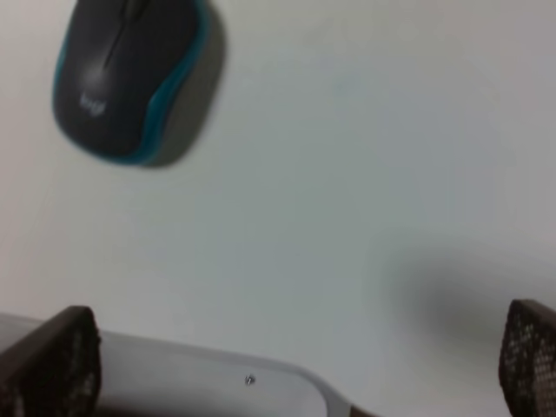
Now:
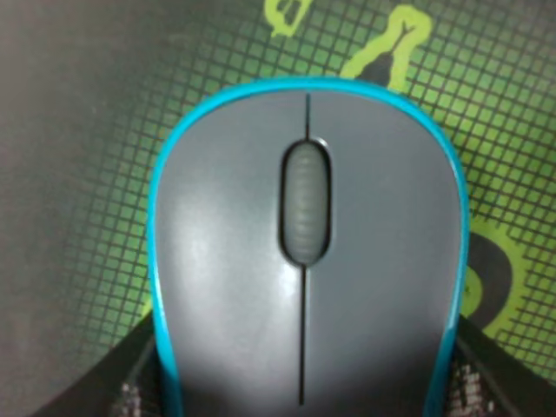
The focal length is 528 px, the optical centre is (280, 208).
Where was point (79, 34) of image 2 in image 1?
out of view
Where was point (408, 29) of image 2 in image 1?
out of view
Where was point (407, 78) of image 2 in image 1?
out of view
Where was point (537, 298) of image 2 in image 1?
out of view
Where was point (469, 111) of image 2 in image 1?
out of view
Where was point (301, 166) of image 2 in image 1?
out of view
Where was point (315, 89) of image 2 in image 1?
out of view
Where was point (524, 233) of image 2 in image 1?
out of view
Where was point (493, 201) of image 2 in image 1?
out of view
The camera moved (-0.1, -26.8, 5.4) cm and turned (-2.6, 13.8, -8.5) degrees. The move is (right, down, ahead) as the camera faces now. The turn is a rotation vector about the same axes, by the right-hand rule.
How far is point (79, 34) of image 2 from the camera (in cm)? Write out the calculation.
Match in image 1: out of view, so can't triangulate
Depth ≈ 12.1 cm
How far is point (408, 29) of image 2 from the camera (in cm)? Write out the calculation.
Match in image 1: out of view, so can't triangulate
Depth ≈ 12.4 cm
